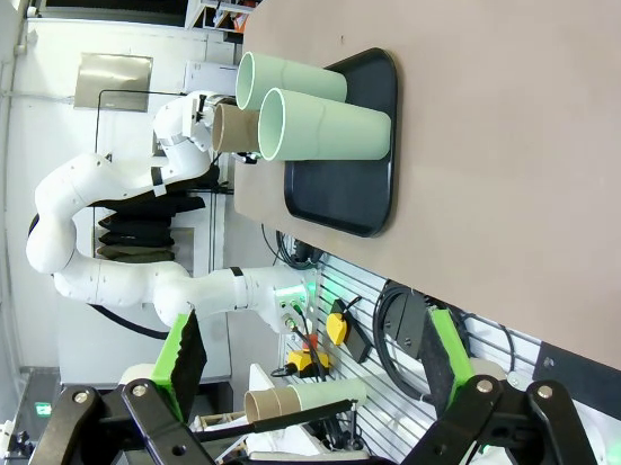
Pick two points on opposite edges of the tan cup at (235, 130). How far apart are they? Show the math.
True span ≈ 7.7 cm
Endpoints: (235, 106), (235, 151)
Apparent span = 151 - 106 = 45 px
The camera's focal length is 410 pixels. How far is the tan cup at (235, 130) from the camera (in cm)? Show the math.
Depth = focal length · true span / apparent span = 410 · 7.7 / 45 = 70.2 cm
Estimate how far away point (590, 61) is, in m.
0.266
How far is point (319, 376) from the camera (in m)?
0.941
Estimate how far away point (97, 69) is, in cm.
369.6
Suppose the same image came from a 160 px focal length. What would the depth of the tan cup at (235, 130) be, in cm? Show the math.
Depth = focal length · true span / apparent span = 160 · 7.7 / 45 = 27.4 cm
